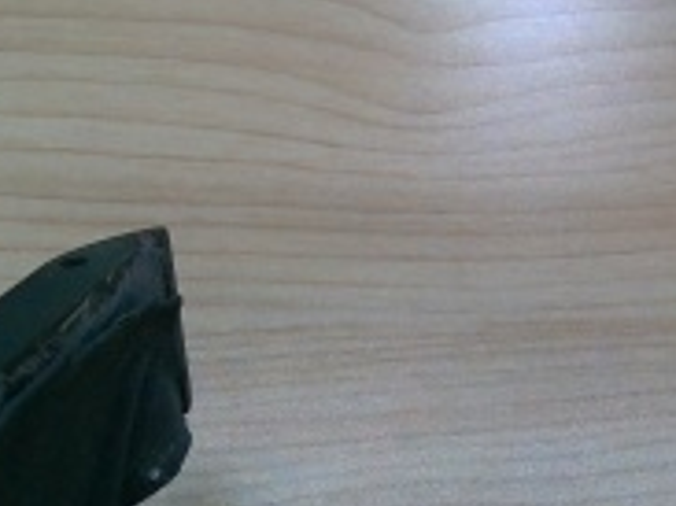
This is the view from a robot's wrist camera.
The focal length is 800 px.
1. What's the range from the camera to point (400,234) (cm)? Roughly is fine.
Approximately 14 cm.
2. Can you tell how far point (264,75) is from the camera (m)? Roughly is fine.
Around 0.16 m.
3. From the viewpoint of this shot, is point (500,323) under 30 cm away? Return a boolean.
true
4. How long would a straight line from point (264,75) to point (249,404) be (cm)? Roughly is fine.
About 7 cm.
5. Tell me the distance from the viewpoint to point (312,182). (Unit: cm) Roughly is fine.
Point (312,182) sits about 15 cm away.
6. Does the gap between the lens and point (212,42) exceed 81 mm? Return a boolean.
true
